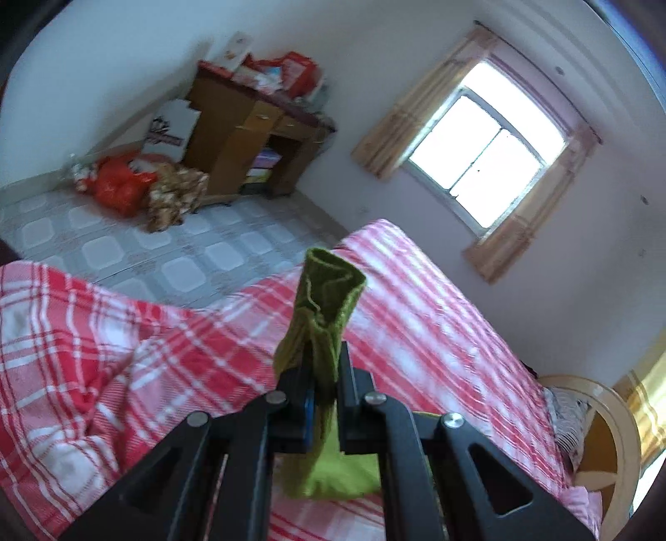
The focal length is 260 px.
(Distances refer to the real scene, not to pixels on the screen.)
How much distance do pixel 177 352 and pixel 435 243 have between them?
2008 mm

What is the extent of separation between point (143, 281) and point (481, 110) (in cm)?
250.5

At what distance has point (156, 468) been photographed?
4.4 centimetres

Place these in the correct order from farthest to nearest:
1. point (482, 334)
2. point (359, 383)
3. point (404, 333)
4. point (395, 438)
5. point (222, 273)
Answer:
point (222, 273) → point (482, 334) → point (404, 333) → point (359, 383) → point (395, 438)

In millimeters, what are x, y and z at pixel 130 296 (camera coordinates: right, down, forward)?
(-715, 46, 743)

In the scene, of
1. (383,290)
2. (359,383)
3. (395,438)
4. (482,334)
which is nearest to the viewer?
(395,438)

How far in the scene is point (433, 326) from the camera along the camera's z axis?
62.6cm

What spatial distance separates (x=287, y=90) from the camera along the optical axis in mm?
1385

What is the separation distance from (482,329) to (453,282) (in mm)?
997

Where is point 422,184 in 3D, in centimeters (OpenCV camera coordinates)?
(76.3, -77.1, 177.9)

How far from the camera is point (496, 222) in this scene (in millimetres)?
1650

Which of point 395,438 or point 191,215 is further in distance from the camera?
point 191,215

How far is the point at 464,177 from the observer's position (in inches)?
66.97

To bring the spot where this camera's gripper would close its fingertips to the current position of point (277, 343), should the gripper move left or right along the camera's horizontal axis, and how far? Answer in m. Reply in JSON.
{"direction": "left", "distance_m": 0.056}

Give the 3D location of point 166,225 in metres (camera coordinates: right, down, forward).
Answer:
(-0.753, -0.276, 1.028)

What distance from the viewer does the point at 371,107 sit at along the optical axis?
5.453ft

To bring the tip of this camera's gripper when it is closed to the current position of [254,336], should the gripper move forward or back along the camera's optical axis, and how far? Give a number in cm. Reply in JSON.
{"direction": "forward", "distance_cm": 16.1}

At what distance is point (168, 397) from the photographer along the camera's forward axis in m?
0.168

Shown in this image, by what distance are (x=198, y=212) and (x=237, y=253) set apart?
1.183ft

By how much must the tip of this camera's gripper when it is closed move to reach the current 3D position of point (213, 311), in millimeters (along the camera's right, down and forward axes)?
(-136, 0, 164)

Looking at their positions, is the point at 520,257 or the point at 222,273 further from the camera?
the point at 520,257

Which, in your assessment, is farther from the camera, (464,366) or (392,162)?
(392,162)

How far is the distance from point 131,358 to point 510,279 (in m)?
2.289

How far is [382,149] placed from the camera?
170.0 centimetres

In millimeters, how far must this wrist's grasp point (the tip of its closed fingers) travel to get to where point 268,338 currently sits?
182

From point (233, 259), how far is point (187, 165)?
2.019ft

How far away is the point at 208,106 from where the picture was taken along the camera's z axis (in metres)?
1.006
